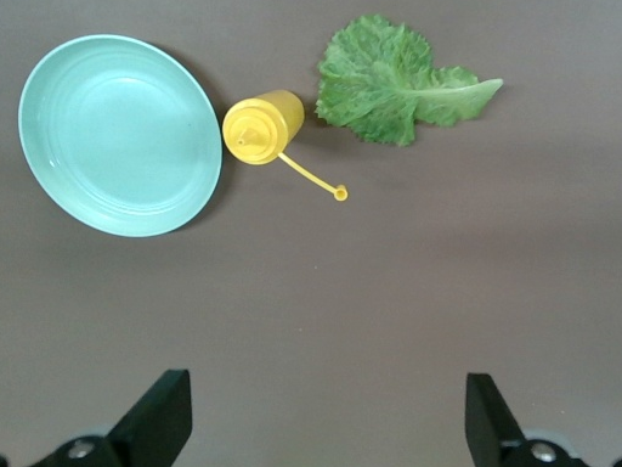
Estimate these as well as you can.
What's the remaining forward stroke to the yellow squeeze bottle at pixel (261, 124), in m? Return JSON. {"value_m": 0.180}
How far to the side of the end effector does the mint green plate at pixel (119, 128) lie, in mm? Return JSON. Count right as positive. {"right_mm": -234}
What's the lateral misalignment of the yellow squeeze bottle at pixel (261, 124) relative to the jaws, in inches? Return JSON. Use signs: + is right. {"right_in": -2.3}
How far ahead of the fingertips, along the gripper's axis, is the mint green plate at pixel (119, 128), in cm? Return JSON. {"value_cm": 32.8}
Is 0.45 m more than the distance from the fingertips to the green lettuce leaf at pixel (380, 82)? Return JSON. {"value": true}
